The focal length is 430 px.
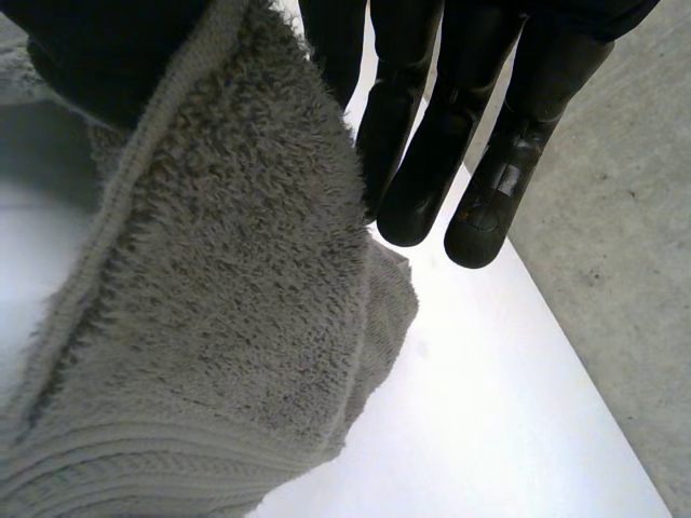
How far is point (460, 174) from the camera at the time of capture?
0.659 m

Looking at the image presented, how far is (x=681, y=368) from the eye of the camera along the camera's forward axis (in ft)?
1.741

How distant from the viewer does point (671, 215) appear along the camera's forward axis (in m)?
0.525

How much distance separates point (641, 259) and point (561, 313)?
0.126 m

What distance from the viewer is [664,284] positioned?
0.535 m

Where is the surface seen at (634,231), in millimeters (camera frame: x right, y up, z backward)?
(383, 31, -552)

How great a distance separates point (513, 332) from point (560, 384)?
9.5 cm

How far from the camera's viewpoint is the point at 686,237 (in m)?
0.518

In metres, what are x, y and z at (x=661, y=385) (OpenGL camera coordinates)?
(0.415, -0.169, -0.547)

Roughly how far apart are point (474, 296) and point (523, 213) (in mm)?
215

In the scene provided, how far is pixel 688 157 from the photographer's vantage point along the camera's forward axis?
51.0cm

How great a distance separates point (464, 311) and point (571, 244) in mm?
241

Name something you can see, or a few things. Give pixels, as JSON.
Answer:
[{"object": "towel", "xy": [216, 324]}]

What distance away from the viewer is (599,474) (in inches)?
19.29

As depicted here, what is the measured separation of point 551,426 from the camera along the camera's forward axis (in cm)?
47.3
